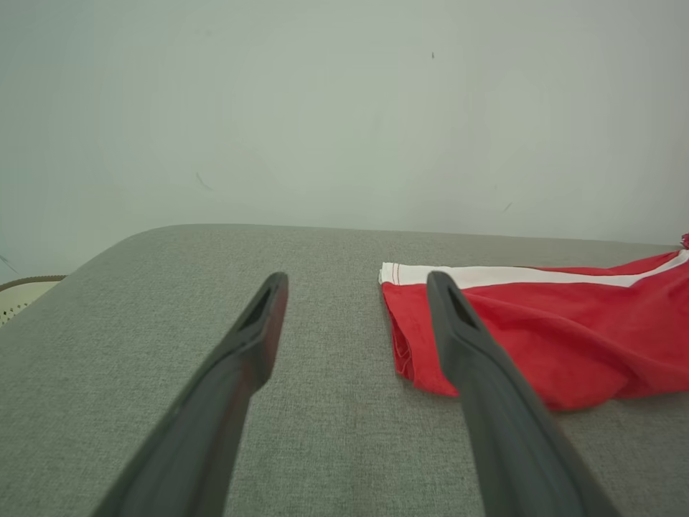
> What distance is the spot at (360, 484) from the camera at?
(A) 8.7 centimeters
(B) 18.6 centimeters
(B) 18.6 centimeters
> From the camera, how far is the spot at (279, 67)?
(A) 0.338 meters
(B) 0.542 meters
(B) 0.542 meters
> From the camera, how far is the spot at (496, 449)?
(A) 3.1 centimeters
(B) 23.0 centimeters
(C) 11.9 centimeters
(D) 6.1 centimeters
(D) 6.1 centimeters
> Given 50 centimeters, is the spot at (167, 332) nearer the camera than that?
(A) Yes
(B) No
(A) Yes
